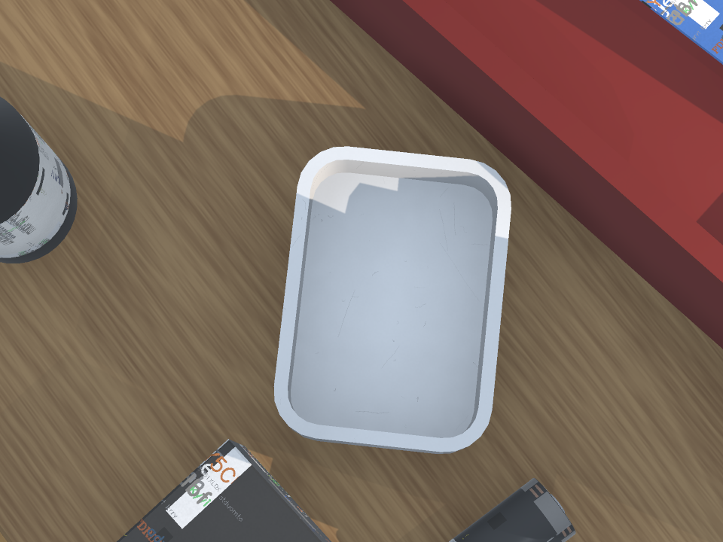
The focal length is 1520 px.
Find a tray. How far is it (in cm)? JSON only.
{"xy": [393, 300], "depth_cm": 59.5}
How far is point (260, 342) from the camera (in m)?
0.60
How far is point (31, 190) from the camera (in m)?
0.53
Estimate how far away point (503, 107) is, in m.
0.55
